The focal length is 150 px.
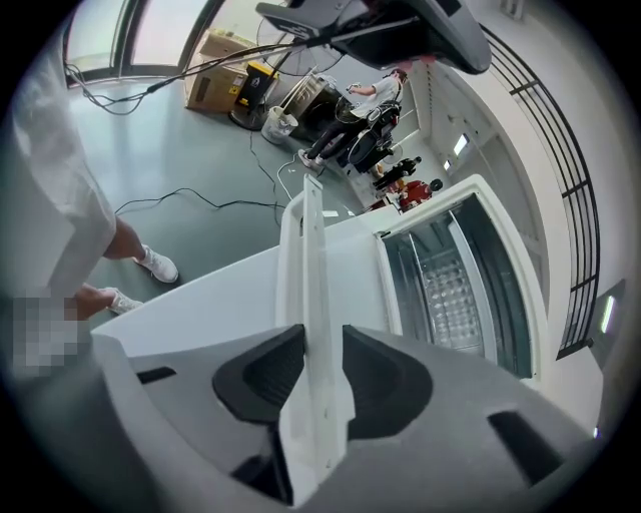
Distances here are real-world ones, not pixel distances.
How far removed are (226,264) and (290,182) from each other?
38.91 inches

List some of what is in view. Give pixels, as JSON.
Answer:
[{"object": "door", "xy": [312, 291]}]

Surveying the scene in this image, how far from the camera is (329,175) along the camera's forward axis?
2.13m

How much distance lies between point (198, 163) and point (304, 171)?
1101 mm

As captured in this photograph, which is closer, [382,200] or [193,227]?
[193,227]

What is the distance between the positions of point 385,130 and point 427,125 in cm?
509.6

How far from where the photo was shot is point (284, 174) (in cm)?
135.7

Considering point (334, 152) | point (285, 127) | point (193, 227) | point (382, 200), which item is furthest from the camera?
point (382, 200)

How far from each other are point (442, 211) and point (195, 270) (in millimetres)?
958

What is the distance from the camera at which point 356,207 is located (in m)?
2.39

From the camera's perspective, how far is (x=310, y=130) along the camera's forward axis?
1.87m

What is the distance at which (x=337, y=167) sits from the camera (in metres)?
2.58

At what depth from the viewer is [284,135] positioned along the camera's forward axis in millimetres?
1396

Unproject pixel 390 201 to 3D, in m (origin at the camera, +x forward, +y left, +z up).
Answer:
(2.054, -1.010, 0.725)

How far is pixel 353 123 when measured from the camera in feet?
4.33

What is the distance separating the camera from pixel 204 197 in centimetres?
76.8

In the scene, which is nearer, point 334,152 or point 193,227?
point 193,227

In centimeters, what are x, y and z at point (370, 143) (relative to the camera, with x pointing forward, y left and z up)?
(149.3, -56.4, 124.7)
